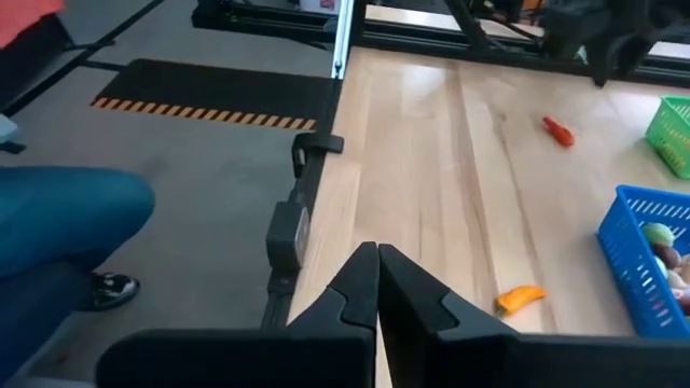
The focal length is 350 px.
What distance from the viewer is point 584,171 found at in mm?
438

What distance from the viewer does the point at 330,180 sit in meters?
0.40

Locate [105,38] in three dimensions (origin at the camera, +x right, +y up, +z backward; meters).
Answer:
(-1.472, 0.968, -2.114)

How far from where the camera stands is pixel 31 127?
161.0cm

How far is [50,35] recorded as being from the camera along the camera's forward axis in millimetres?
1899

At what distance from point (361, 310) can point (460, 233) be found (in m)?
0.32

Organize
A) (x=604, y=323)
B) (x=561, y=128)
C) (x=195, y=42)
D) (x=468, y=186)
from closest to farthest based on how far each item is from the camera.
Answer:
(x=604, y=323) → (x=468, y=186) → (x=561, y=128) → (x=195, y=42)

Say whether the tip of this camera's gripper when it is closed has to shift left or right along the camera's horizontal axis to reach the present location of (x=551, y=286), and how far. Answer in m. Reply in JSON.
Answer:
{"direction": "right", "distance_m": 0.183}

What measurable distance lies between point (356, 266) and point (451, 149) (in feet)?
1.29

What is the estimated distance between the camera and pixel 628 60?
39.5cm

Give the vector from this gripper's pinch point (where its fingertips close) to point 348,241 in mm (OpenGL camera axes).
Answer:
(-9, -26, -237)

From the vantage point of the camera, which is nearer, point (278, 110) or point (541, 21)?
point (541, 21)

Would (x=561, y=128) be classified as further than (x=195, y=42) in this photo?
No

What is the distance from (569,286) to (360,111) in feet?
1.05

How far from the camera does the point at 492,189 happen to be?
407 mm

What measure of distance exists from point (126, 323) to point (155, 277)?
16.4cm

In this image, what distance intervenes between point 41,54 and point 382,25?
214.5 centimetres

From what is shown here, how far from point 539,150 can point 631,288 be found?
20.4 cm

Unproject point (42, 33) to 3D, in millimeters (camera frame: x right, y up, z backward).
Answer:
(-1622, 870, -1854)

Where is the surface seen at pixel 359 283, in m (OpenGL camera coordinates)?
(0.003, -0.019, -0.076)

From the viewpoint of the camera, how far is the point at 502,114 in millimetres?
505

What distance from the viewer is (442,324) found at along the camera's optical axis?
60 mm

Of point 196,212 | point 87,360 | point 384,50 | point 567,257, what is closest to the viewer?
point 567,257

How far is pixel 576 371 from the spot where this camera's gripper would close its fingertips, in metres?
0.07

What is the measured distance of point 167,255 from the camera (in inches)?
49.15

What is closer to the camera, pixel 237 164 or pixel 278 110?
pixel 237 164

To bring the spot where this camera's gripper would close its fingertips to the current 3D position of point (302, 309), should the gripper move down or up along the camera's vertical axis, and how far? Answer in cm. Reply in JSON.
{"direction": "down", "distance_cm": 7.8}
